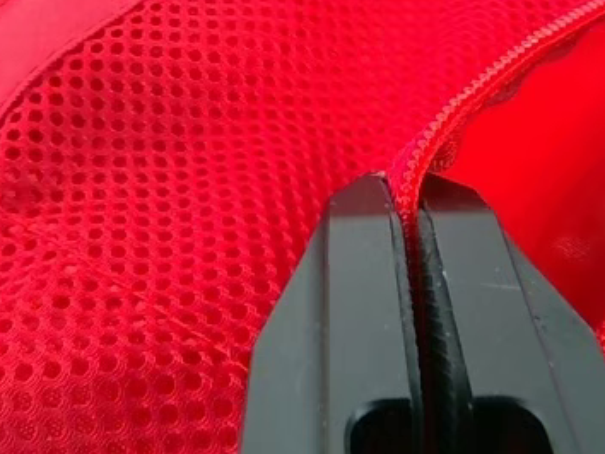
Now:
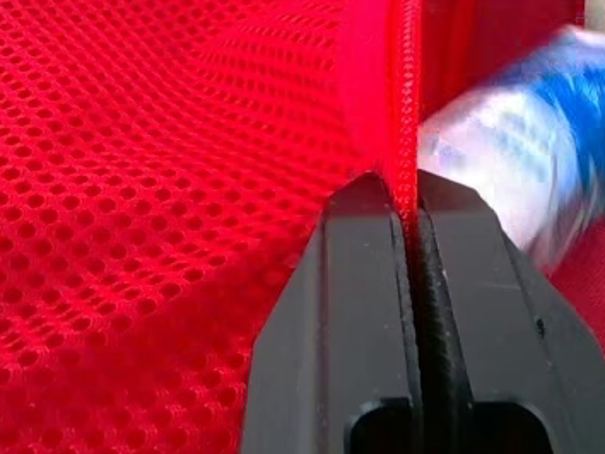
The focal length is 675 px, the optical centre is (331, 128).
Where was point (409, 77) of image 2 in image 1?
moved
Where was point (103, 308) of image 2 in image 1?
moved
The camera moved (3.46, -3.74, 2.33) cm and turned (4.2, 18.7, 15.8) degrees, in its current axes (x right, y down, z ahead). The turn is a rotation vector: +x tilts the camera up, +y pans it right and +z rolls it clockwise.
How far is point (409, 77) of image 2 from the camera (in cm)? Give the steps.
Match in image 1: it moved, so can't triangulate
Depth by eye ~ 9.5 cm
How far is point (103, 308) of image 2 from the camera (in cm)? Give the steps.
Match in image 1: it moved, so can't triangulate
Depth by eye ~ 10.6 cm
